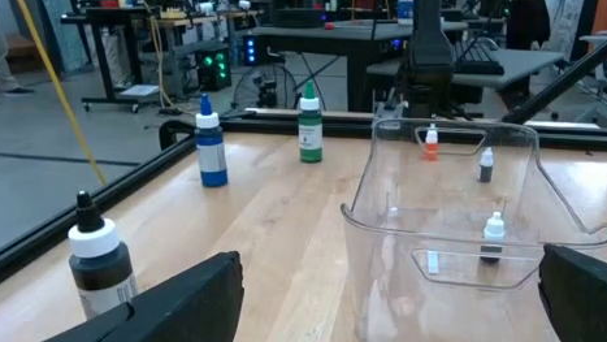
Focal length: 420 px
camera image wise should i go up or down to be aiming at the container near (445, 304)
down
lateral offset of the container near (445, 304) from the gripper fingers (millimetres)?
right by 53
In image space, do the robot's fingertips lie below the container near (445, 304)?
no
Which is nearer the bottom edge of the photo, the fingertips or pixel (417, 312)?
pixel (417, 312)
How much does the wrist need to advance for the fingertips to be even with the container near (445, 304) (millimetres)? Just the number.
140
